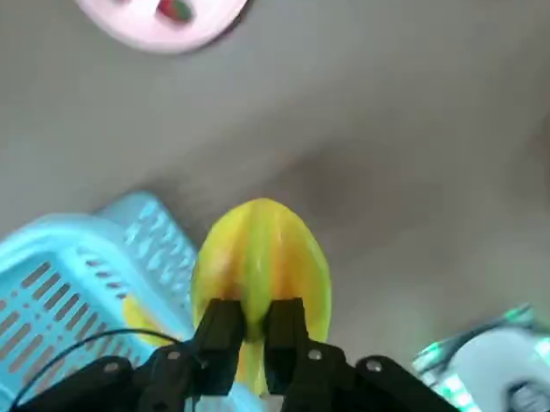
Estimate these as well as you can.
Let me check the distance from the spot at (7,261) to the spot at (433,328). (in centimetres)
56.0 cm
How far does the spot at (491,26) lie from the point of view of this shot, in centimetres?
37.4 cm
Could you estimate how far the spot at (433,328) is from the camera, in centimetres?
53.8 cm
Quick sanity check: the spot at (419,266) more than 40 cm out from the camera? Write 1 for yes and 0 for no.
1
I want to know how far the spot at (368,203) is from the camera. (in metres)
0.452 m
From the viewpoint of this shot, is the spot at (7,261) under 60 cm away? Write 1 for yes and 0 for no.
1
